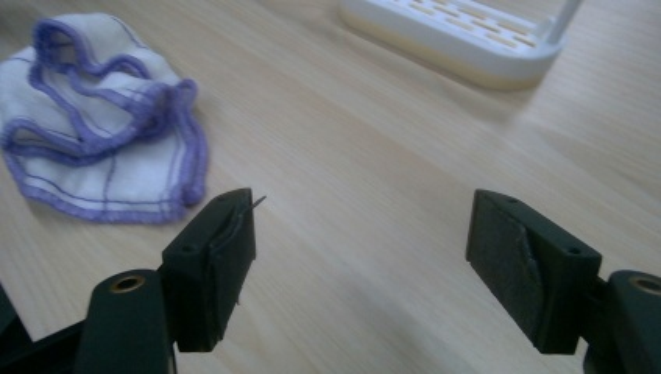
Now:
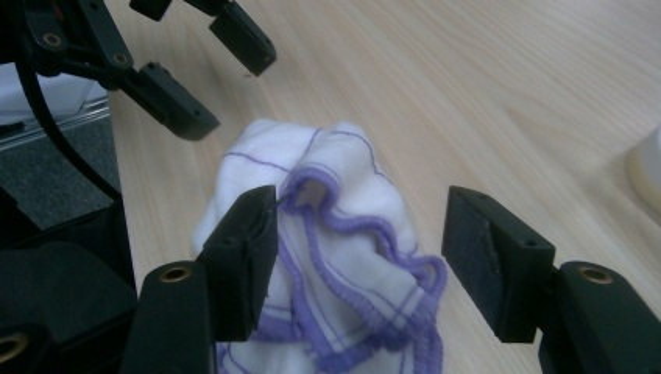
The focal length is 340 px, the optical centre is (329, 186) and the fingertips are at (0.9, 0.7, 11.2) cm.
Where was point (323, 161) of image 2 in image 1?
[63, 20]
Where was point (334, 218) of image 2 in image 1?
[92, 66]
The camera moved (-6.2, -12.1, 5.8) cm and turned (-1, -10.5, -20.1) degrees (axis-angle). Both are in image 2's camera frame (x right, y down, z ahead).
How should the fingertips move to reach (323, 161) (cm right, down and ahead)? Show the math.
Match in image 1: (63, 20)
Lens distortion: small
Corrected for the turn = (63, 20) rotated by (1, 10.5, 20.1) degrees = (213, -35)
Shift in y = -35 - 161 = -196 px
Pixels from centre = -35 - 186 = -221 px
Depth = (focal length · move down - pixels from centre · move ahead) / shift = (340 · (-12.1) - (-221) · 5.8) / (-196) = (-4114 - (-1281.8)) / (-196) = -2832.2 / (-196) = 14.4 cm
Right of the camera = (x - centre x) · depth / focal length = (323 - 329) · 14.4 / 340 = -0.3 cm
Down from the camera = (y - centre y) · depth / focal length = (161 - 186) · 14.4 / 340 = -1.1 cm
From the fingertips = (right, down, depth) - fingertips = (-0.3, -1.1, 14.4) - (0.9, 0.7, 11.2) = (-1.2, -1.8, 3.2) cm
Is that point where the fingertips would close? no
